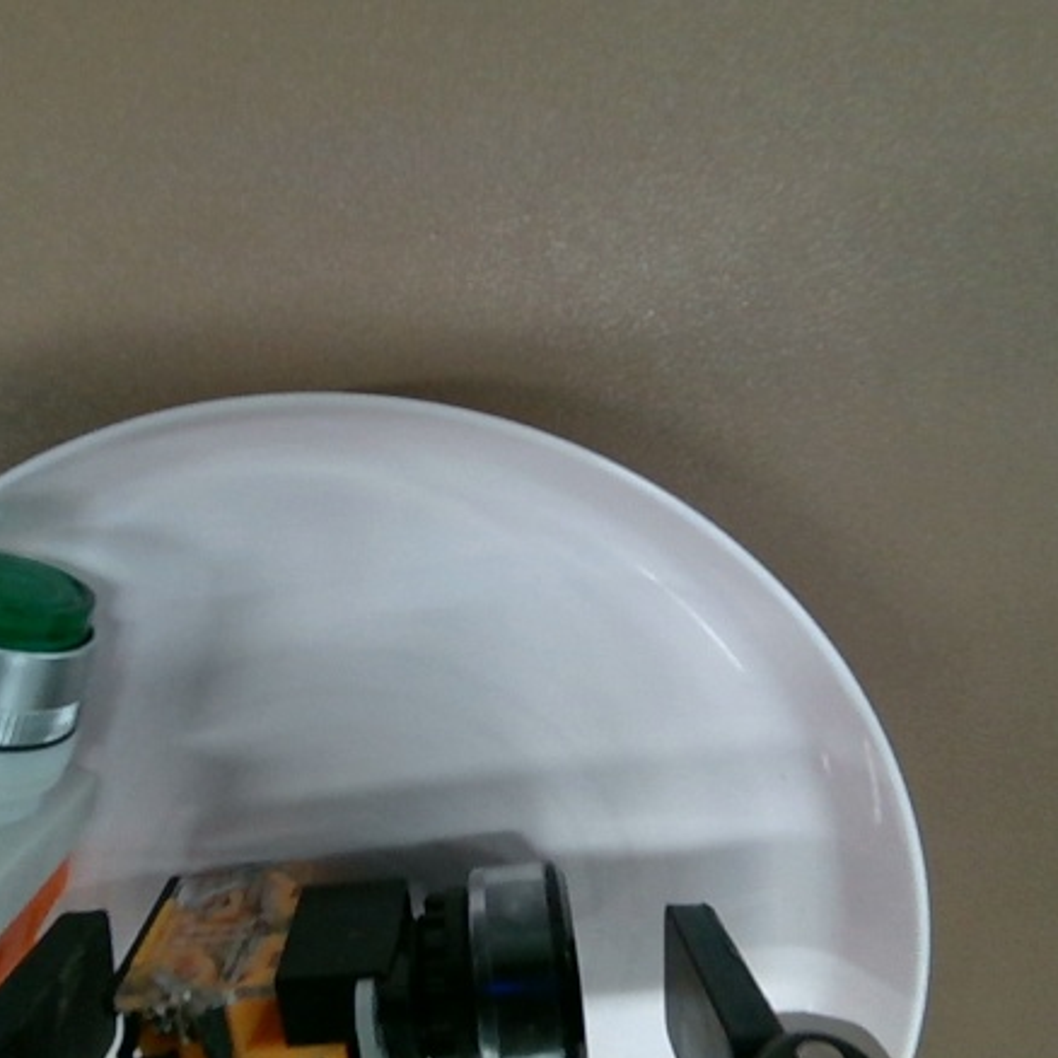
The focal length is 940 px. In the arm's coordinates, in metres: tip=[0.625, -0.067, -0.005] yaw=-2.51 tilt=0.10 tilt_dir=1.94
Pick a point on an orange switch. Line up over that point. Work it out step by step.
Orange switch: at (361, 991)
Where the gripper would land: (388, 923)
Offset right in the picture: about -0.002 m
Offset up in the picture: about 0.010 m (measured in the arm's xy plane; from this camera angle, the point appears below the landing spot)
Picture right, in the arm's axes = (cos(yaw), sin(yaw)) = (cos(-2.51), sin(-2.51)) = (-0.807, -0.590)
Picture up, in the arm's axes = (-sin(yaw), cos(yaw)) = (0.590, -0.807)
Move = offset right * picture right + offset up * picture up = -0.002 * (-0.807, -0.590) + 0.010 * (0.590, -0.807) = (0.008, -0.007) m
Goal = tip + move = (0.625, -0.067) + (0.008, -0.007) = (0.633, -0.074) m
Distance to move = sqrt(0.008^2 + (-0.007)^2) = 0.011 m
Lined up to begin with (within 0.02 m)? 0.011 < 0.02, so yes
